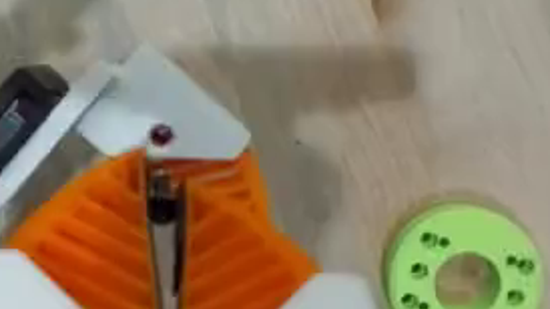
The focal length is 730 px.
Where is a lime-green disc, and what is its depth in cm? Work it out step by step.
Pixel: (458, 247)
Edge pixels: (386, 278), (542, 278)
Span in the image = 542 - 386 = 156 px
Actual span ≈ 8.9 cm
Distance = focal length * actual span / span in the image = 730 * 8.9 / 156 = 41.6 cm
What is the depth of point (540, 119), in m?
0.435
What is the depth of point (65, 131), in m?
0.248
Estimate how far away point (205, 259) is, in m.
0.164
